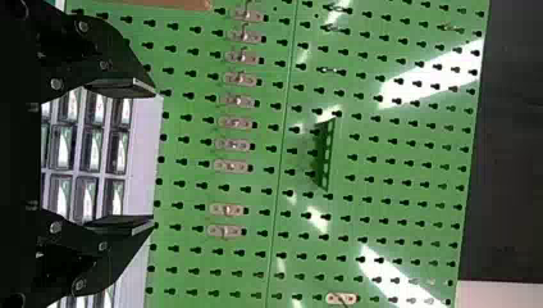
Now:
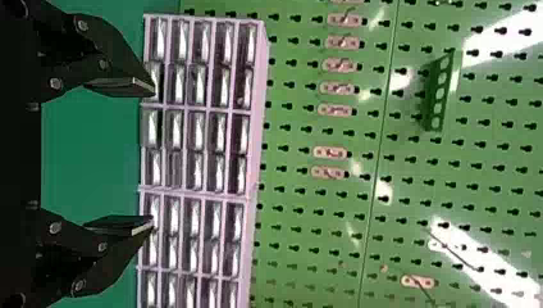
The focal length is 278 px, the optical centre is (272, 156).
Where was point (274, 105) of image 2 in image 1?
[168, 161]
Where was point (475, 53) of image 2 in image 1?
[358, 116]
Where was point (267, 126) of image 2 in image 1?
[160, 181]
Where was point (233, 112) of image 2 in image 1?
[104, 176]
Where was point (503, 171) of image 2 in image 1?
[388, 224]
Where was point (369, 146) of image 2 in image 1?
[266, 203]
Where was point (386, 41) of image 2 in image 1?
[279, 102]
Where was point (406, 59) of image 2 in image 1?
[299, 119]
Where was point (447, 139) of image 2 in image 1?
[338, 195]
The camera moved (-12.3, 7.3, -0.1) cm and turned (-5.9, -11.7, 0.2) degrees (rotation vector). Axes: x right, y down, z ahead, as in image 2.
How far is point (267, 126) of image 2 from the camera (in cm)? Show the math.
Same point in image 1: (160, 181)
Lens distortion: small
Without the rotation = (160, 181) rotated by (5.9, 11.7, -0.2) degrees = (222, 152)
Disparity in x = 222 − 267 = -45 px
Pixels from centre = 222 − 272 = -50 px
Depth = (focal length × move right − pixels from centre × move ahead) ÷ disparity = (278 × (-12.3) − (-50) × (-0.1)) ÷ (-45) = (-3419.4 − 5) ÷ (-45) = -3424.4 ÷ (-45) = 76.1 cm
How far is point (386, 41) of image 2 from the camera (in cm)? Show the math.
Same point in image 1: (279, 102)
Lens distortion: small
Without the rotation = (279, 102) rotated by (5.9, 11.7, -0.2) degrees = (338, 69)
Disparity in x = 338 − 386 = -48 px
Pixels from centre = 338 − 272 = 66 px
Depth = (focal length × move right − pixels from centre × move ahead) ÷ disparity = (278 × (-12.3) − 66 × (-0.1)) ÷ (-48) = (-3419.4 − (-6.6)) ÷ (-48) = -3412.8 ÷ (-48) = 71.1 cm
